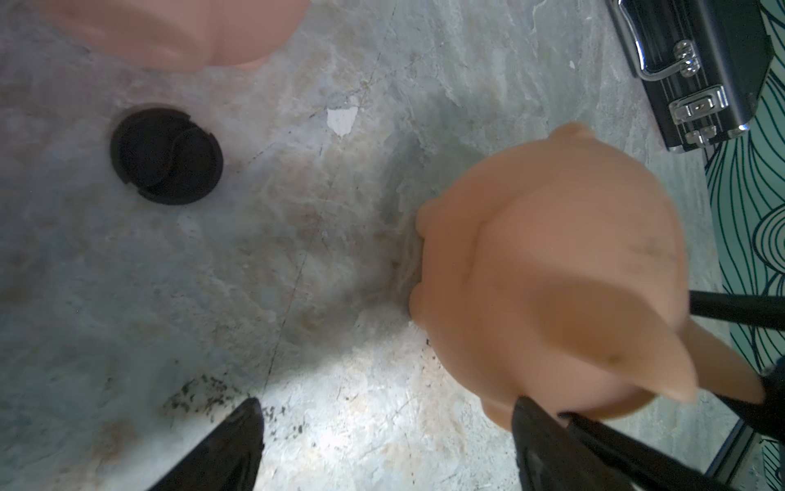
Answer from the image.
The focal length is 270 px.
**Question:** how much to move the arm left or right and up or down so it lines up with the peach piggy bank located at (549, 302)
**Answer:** right by 5.7 centimeters, then up by 3.0 centimeters

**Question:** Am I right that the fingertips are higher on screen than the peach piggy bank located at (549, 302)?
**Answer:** no

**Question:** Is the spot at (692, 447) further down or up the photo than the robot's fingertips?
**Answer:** down

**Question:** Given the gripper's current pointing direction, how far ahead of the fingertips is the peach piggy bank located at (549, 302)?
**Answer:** 1.5 centimeters

